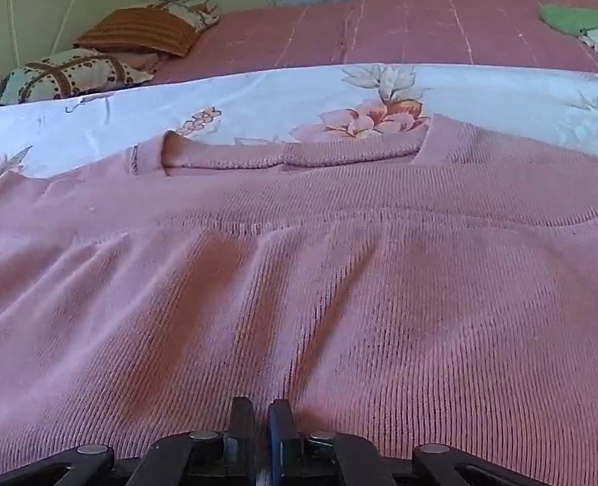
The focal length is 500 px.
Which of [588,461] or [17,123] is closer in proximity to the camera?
[588,461]

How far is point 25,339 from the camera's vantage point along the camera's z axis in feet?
0.62

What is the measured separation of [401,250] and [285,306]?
2.05 inches

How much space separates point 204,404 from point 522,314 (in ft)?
0.38

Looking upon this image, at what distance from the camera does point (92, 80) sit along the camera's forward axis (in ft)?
3.96

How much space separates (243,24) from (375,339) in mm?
1742

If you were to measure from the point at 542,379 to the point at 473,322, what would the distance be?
3.2 centimetres

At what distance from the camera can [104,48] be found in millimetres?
1488

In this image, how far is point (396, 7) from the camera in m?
1.38

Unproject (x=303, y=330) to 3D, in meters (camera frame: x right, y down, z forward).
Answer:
(0.002, 0.029, 0.170)

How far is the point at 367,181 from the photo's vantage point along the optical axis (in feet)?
0.81

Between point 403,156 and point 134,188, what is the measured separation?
15.1cm

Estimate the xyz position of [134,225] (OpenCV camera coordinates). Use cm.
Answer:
(-8.0, -0.9, 23.8)

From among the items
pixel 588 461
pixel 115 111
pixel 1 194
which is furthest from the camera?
pixel 115 111

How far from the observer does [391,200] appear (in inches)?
9.02

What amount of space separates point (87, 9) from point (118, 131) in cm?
166.1

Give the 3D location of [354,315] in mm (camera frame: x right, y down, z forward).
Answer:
(19, 25, 173)

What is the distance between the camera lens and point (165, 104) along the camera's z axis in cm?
38.0

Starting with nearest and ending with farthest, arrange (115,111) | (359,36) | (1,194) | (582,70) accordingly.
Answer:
(1,194) < (115,111) < (582,70) < (359,36)

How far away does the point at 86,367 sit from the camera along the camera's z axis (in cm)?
16.4

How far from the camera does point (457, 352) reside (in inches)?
6.24

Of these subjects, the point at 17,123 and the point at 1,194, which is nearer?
the point at 1,194

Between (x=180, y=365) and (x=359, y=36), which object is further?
(x=359, y=36)
